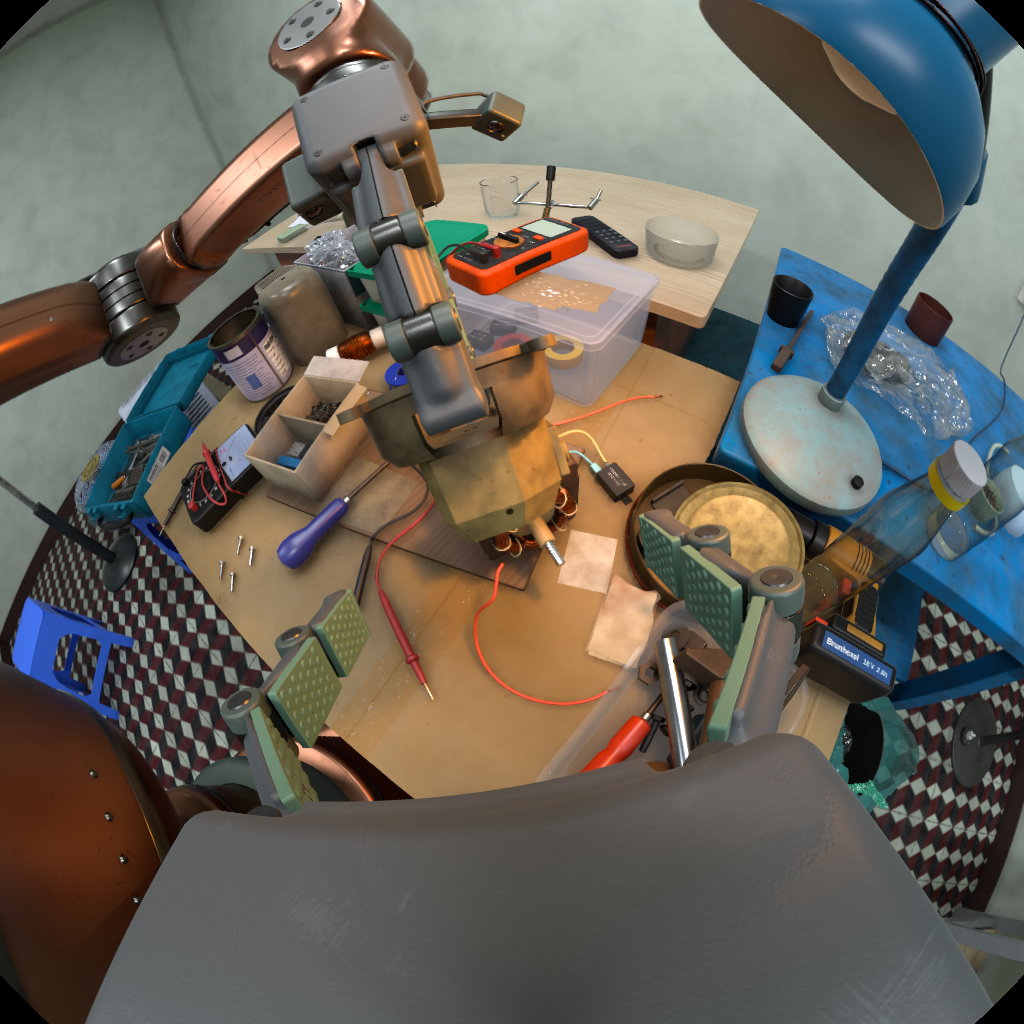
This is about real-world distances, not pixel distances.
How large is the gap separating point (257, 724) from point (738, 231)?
97.7 cm

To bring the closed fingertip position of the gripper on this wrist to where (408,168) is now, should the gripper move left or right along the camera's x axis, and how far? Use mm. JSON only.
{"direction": "left", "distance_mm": 44}

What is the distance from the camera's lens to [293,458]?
0.469 metres

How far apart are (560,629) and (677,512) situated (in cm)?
15.9

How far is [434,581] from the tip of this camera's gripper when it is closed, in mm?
252

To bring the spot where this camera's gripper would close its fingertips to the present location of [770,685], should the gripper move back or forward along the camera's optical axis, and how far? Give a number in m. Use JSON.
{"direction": "back", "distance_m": 0.099}

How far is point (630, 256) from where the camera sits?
563mm

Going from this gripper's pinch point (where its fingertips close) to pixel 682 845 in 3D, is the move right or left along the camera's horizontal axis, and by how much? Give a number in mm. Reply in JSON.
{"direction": "right", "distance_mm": 22}

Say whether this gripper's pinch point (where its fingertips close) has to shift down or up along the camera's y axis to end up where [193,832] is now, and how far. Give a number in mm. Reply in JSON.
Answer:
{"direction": "down", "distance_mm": 17}

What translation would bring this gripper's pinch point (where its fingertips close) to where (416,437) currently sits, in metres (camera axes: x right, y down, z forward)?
(-0.034, -0.061, 0.000)

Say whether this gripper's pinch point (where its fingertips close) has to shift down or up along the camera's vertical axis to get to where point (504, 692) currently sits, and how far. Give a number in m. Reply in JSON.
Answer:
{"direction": "down", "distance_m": 0.131}

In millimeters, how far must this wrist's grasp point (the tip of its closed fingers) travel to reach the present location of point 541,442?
74

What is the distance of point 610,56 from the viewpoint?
0.630 meters

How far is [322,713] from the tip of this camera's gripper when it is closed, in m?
0.085

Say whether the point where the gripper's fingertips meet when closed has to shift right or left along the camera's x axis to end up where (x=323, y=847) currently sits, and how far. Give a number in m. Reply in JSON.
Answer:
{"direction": "left", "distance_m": 0.017}

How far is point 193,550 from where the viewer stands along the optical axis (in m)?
0.461

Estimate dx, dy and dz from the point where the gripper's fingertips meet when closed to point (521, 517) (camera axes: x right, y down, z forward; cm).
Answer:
(1.1, -2.7, 3.6)

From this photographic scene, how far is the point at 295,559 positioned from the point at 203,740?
3.959 feet

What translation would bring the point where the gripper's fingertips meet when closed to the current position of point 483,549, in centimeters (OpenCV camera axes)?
(-2.0, 0.4, 20.2)

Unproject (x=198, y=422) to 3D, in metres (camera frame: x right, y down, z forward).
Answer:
(-1.501, -0.428, 1.566)
